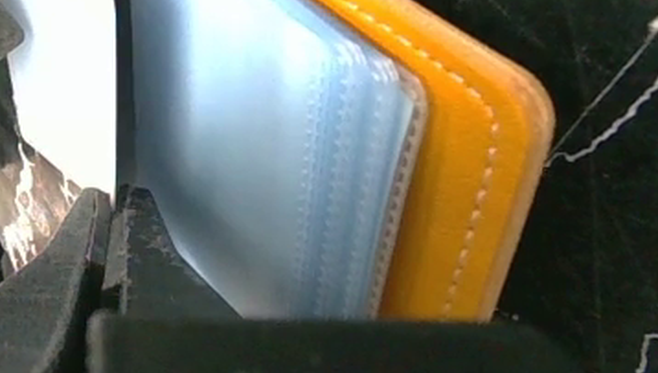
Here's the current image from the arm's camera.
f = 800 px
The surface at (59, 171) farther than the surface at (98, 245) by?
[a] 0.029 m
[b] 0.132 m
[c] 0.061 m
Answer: [b] 0.132 m
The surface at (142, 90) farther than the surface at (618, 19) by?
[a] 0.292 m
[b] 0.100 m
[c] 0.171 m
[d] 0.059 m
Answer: [d] 0.059 m
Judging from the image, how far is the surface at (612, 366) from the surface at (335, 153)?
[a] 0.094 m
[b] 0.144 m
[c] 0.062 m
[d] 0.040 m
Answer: [d] 0.040 m
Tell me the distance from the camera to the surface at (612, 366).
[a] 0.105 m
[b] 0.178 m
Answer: [a] 0.105 m
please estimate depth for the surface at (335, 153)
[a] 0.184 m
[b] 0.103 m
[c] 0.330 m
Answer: [b] 0.103 m
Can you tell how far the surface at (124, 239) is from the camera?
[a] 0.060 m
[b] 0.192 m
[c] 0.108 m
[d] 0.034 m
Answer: [c] 0.108 m
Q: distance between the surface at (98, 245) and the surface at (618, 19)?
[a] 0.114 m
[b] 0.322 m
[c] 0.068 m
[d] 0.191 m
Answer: [c] 0.068 m
